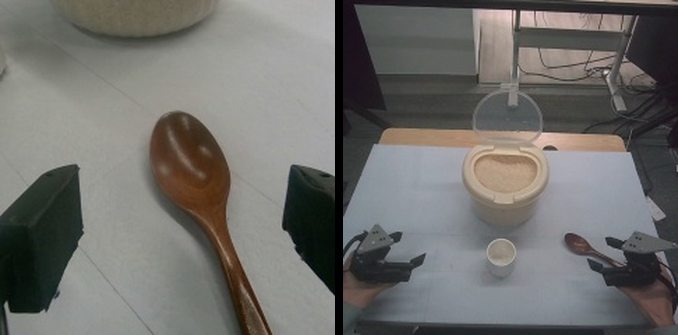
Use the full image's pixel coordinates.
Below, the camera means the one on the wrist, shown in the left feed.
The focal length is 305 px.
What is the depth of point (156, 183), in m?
0.174
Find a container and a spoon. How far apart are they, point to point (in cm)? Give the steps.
Container: pixel (133, 14), depth ≈ 23.1 cm
Spoon: pixel (196, 168), depth ≈ 16.6 cm
Difference in the image plane ≈ 12.4 cm
Depth difference = 23.1 − 16.6 = 6.5 cm
Total distance = √(difference in the image plane² + depth difference²) = √(12.4² + 6.5²) = 14.0 cm
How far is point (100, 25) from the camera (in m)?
0.245
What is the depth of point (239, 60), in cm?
24.9
